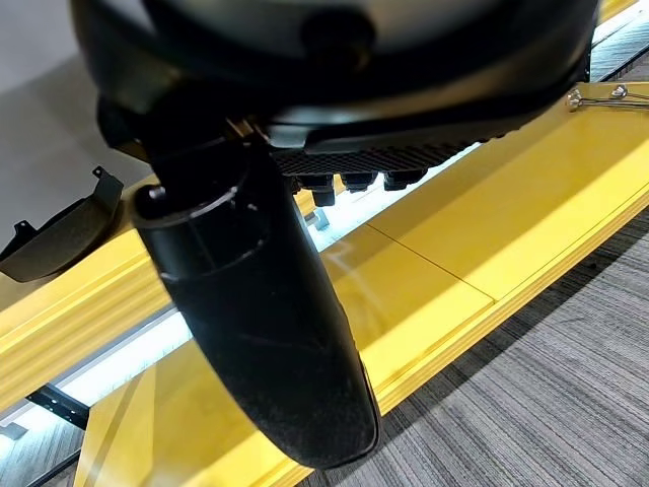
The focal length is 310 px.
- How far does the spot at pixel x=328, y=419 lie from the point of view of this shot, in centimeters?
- Roughly 7.5 centimeters.
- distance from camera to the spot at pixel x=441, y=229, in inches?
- Roughly 26.9 inches.
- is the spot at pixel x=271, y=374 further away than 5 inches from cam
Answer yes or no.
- No.
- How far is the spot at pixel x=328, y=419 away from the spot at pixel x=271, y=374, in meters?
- Roughly 0.020 meters.
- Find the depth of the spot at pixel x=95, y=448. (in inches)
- Roughly 24.5 inches.
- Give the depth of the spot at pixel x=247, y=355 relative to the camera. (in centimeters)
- Roughly 6.6 centimeters.
